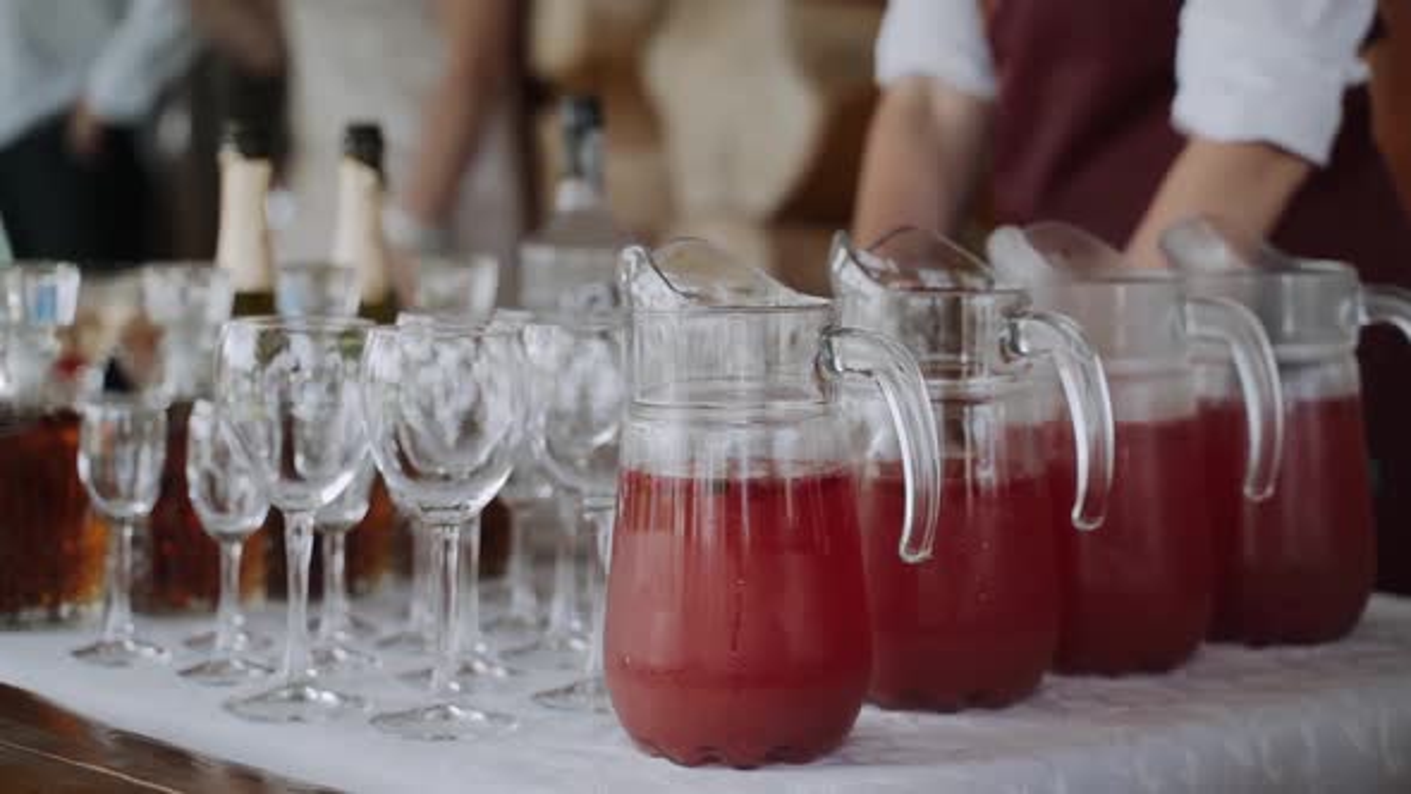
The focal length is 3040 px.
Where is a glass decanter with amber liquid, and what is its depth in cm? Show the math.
Pixel: (182, 381)
Endpoints: (178, 264), (190, 608)
Size in pixels = sqrt((190 - 178)^2 + (608 - 264)^2) = 344 px
True size: about 20.2 cm
Distance = focal length * true size / size in pixels = 3040 * 20.2 / 344 = 178.5 cm
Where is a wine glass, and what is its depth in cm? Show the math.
Pixel: (446, 474)
Endpoints: (441, 321), (446, 737)
Size in pixels = sqrt((446 - 441)^2 + (737 - 321)^2) = 416 px
True size: about 19.9 cm
Distance = focal length * true size / size in pixels = 3040 * 19.9 / 416 = 145.4 cm
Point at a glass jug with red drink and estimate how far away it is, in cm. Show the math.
Pixel: (744, 515)
Endpoints: (744, 764), (749, 271)
Size in pixels = sqrt((749 - 744)^2 + (764 - 271)^2) = 493 px
True size: about 22.0 cm
Distance = focal length * true size / size in pixels = 3040 * 22.0 / 493 = 135.7 cm
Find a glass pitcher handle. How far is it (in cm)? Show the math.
Pixel: (905, 422)
Endpoints: (862, 331), (931, 553)
Size in pixels = sqrt((931 - 862)^2 + (553 - 331)^2) = 232 px
True size: about 10.3 cm
Distance = focal length * true size / size in pixels = 3040 * 10.3 / 232 = 135.0 cm
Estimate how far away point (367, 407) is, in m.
1.465
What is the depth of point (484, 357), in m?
1.464
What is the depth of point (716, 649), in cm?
134.5
